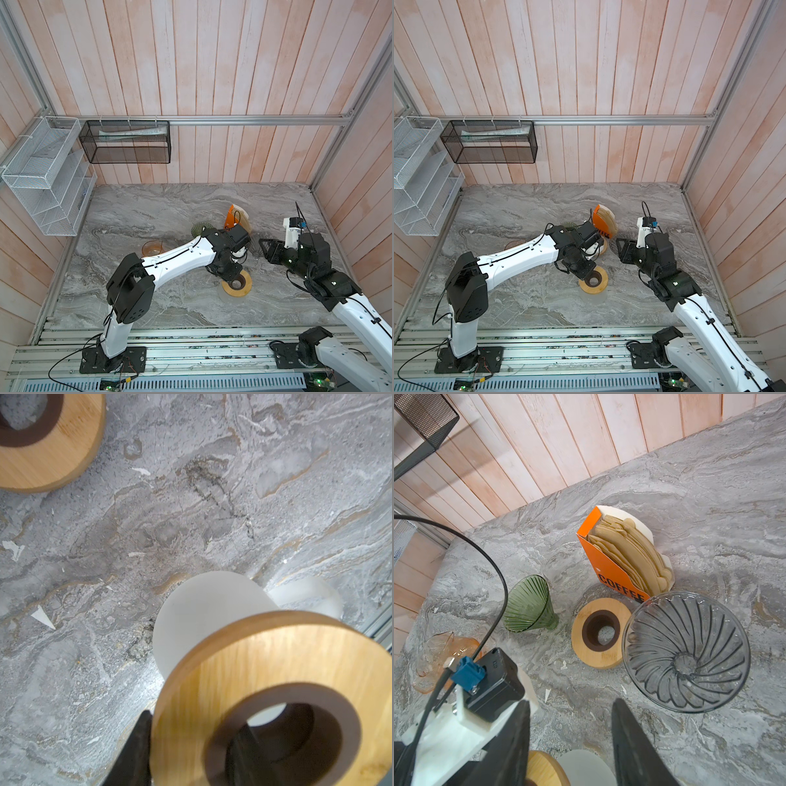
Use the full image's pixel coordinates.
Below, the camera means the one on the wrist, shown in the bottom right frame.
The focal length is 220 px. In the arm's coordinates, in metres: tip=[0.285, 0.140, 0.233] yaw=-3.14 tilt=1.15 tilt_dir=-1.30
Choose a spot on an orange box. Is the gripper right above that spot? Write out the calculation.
Orange box: at (610, 567)
Where the gripper would land: (666, 733)
Error right in the image ~ -0.016 m
Error up in the image ~ 0.180 m
Image right, in the arm's axes = (cos(yaw), sin(yaw)) = (cos(-3.14), sin(-3.14)) = (-1.000, -0.002)
Image up, in the arm's axes = (-sin(yaw), cos(yaw)) = (0.002, -1.000)
Move = error right * image right + error up * image up = -0.016 * (-1.000, -0.002) + 0.180 * (0.002, -1.000) = (0.016, -0.180) m
Target = tip + move = (0.285, 0.140) + (0.016, -0.180) = (0.301, -0.040) m
Length of the move = sqrt(0.016**2 + (-0.180)**2) = 0.181 m
Lined up (within 0.02 m)? 0.181 >= 0.02, so no
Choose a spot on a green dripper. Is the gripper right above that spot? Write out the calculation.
Green dripper: at (530, 608)
Where the gripper would land: (666, 733)
Error right in the image ~ -0.183 m
Error up in the image ~ 0.182 m
Image right, in the arm's axes = (cos(yaw), sin(yaw)) = (cos(-3.14), sin(-3.14)) = (-1.000, -0.002)
Image up, in the arm's axes = (-sin(yaw), cos(yaw)) = (0.002, -1.000)
Move = error right * image right + error up * image up = -0.183 * (-1.000, -0.002) + 0.182 * (0.002, -1.000) = (0.183, -0.182) m
Target = tip + move = (0.285, 0.140) + (0.183, -0.182) = (0.468, -0.042) m
Length of the move = sqrt(0.183**2 + (-0.182)**2) = 0.258 m
Lined up (within 0.02 m)? 0.258 >= 0.02, so no
